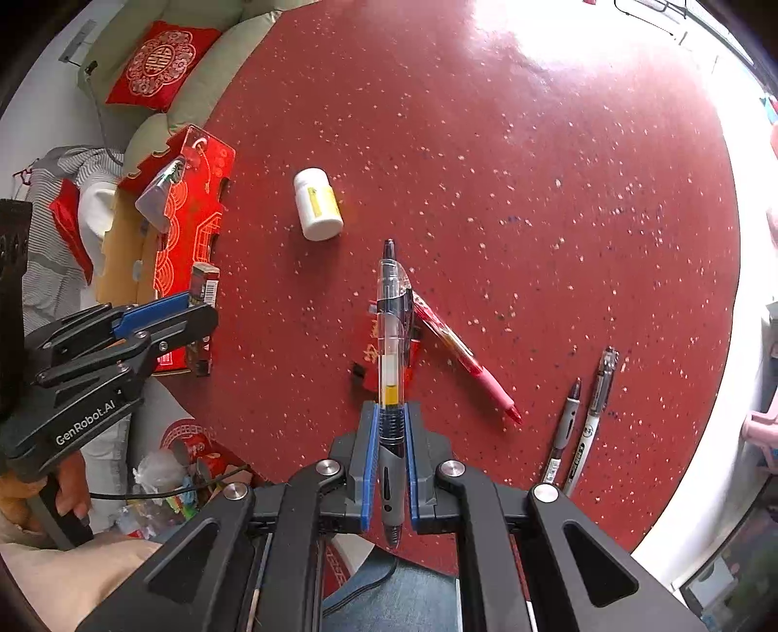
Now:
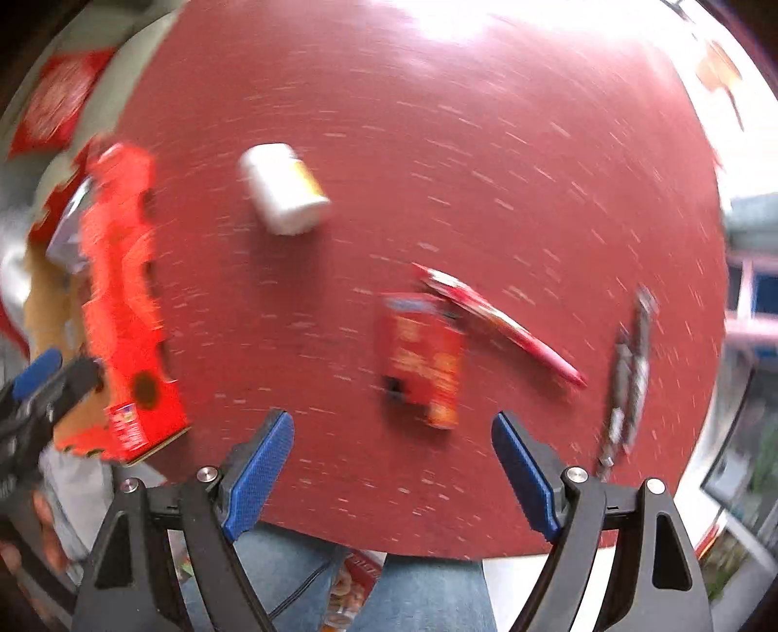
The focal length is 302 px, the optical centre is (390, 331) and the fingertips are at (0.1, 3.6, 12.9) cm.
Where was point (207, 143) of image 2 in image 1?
[276, 152]
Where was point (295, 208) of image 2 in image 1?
[320, 223]
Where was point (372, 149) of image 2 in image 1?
[391, 184]
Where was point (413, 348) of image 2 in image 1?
[376, 346]
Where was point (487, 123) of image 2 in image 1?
[491, 173]
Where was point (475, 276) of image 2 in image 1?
[441, 301]
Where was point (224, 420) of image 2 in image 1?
[239, 367]
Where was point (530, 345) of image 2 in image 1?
[475, 370]
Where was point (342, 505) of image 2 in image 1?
[300, 455]
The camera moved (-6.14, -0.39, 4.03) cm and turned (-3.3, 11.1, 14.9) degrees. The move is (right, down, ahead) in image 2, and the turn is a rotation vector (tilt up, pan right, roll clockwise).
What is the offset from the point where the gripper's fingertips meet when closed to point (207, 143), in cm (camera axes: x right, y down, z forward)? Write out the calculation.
Same point in image 1: (276, 152)
Lens distortion: too large to triangulate
Depth by eye ~ 17.9 cm
Right of the camera ~ -15.3 cm
Down from the camera ~ -15.7 cm
Offset = (right, down, depth) - fingertips = (-15.3, -15.7, 17.9) - (0.1, 3.6, 12.9) = (-15.4, -19.3, 5.0) cm
Would the fingertips close on that exact spot? no
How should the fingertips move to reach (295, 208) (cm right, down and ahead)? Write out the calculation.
Same point in image 1: (320, 223)
Lens distortion: small
Without the rotation = (320, 223) rotated by (3.3, -11.1, -14.9) degrees = (222, 226)
Disparity in x = 222 - 295 = -73 px
Pixels from centre = 222 - 390 = -168 px
Depth = (focal length * move right - pixels from centre * move ahead) / disparity = (302 * (-6.14) - (-168) * 4.03) / (-73) = (-1854.28 - (-677.04)) / (-73) = -1177.24 / (-73) = 16.1 cm
Right of the camera ~ -5.6 cm
Down from the camera ~ -7.2 cm
Offset = (right, down, depth) - fingertips = (-5.6, -7.2, 16.1) - (0.1, 3.6, 12.9) = (-5.7, -10.8, 3.2) cm
Would the fingertips close on that exact spot? no
